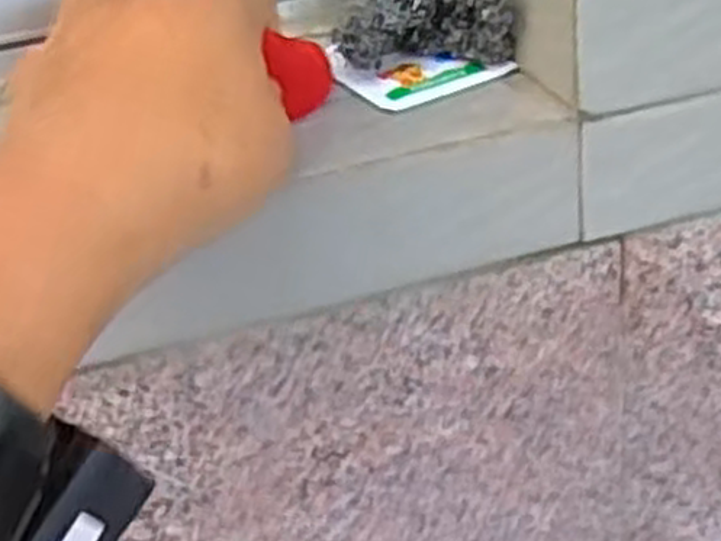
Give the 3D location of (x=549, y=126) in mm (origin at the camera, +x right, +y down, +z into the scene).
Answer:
(64, -49, 364)

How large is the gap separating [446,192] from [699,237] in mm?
110

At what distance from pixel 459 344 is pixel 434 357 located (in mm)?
10

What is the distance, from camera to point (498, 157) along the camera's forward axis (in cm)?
36.0

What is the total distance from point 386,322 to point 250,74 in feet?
0.37

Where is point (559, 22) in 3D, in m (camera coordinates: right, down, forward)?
(0.067, -0.083, 0.358)

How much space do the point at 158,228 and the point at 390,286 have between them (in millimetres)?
125

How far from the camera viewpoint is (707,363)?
0.43 meters

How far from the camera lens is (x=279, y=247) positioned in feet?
1.13

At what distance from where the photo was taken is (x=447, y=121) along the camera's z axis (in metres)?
0.37

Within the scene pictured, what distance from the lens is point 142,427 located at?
354 millimetres

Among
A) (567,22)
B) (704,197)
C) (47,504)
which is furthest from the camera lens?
(704,197)

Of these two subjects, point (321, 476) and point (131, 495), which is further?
point (321, 476)

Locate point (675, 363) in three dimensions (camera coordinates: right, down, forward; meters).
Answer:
(0.122, 0.036, 0.424)

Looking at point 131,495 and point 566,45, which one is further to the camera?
point 566,45

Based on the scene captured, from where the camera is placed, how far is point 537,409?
40.5 cm

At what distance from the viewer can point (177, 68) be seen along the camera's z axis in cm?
27.8

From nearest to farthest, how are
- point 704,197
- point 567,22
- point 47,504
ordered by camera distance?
point 47,504 < point 567,22 < point 704,197

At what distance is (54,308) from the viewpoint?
239 millimetres

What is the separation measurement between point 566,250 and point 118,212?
18.9 centimetres

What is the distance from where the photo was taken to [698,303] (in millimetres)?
413

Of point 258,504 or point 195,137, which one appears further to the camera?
point 258,504

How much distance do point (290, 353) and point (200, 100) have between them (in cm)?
11.4
